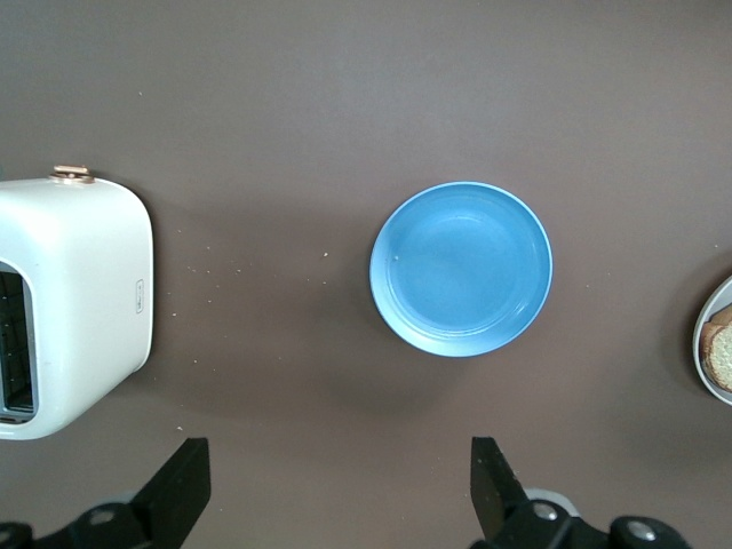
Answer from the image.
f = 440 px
Depth reading at the blue plate seen at (460, 269)? -> About 50.4 cm
Tell me how far into the scene the white toaster seen at (69, 302) sits, measured from the camera. -> About 36.8 cm
What distance separates the blue plate seen at (460, 269) from pixel (667, 180)? -> About 24.2 cm
Say the depth of pixel (16, 333). -> About 39.2 cm
What's the distance from my viewpoint to pixel (667, 180)? -> About 47.7 cm
For the log: distance between pixel (16, 333) and the white toaster seen at (69, 302)? -> About 7.4 cm
Depth of pixel (419, 254) from the viewer? -> About 50.0 cm
